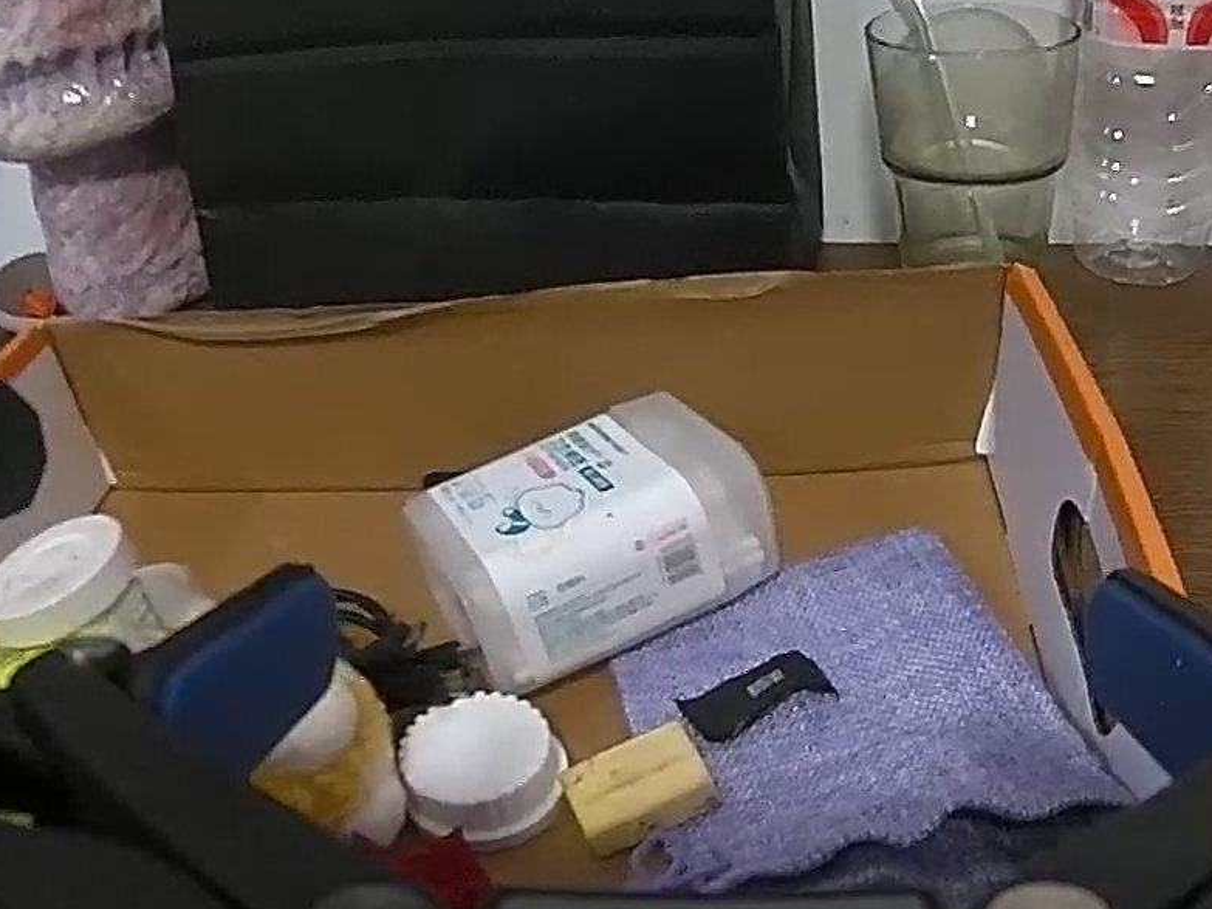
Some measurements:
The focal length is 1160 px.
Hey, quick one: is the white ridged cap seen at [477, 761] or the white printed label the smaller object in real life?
the white ridged cap
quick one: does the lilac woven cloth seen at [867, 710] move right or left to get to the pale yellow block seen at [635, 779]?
left
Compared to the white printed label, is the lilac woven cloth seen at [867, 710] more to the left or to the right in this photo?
right
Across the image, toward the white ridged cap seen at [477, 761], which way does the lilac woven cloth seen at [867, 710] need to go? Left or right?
left
